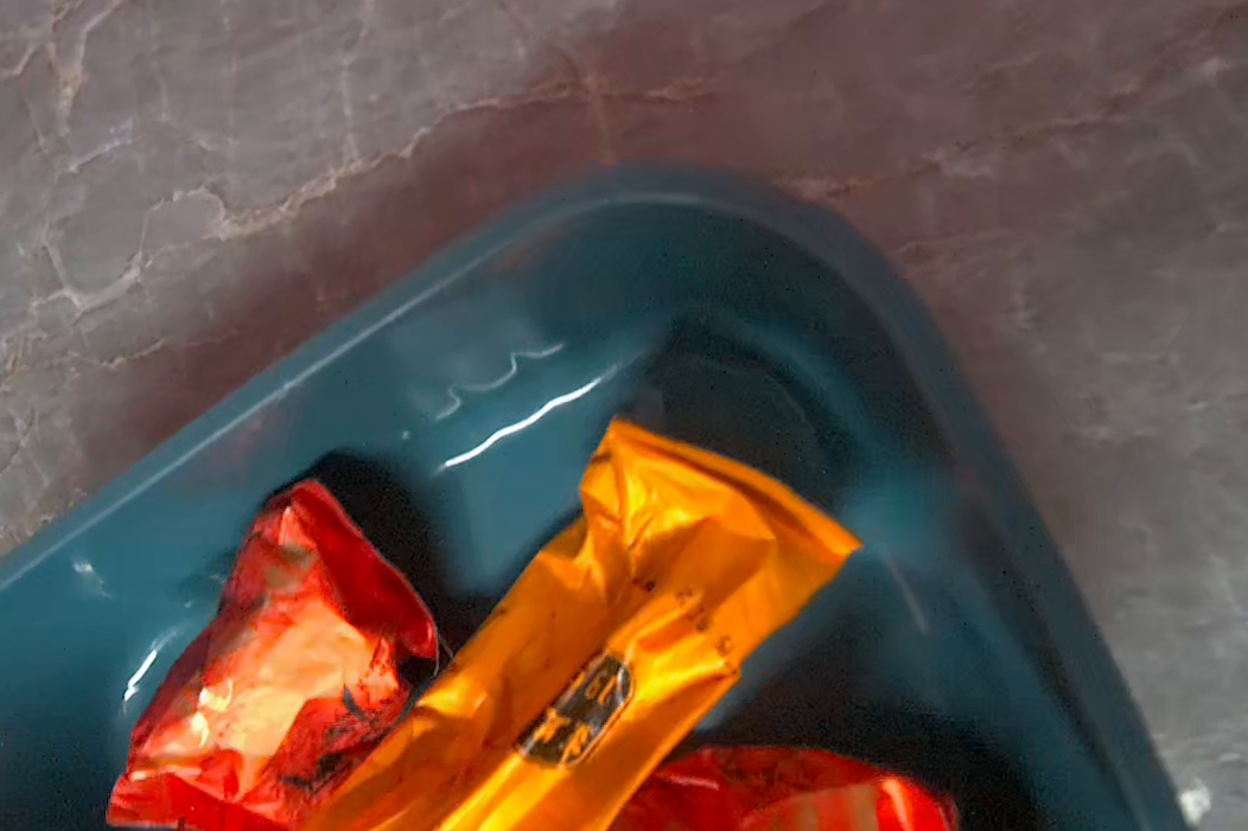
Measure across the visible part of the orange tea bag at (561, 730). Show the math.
Physical size: about 4.2 cm
Endpoints: (460, 652), (635, 788)
Size in the image = sqrt((635 - 460)^2 + (788 - 652)^2) = 222 px
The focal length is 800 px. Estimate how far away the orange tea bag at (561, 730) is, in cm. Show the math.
Distance = focal length * physical size / size in the image = 800 * 4.2 / 222 = 15.1 cm
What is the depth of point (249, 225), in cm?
22.4
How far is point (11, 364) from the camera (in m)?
0.26
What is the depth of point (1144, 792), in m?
0.10
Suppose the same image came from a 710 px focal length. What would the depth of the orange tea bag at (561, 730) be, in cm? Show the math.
Distance = focal length * physical size / size in the image = 710 * 4.2 / 222 = 13.4 cm
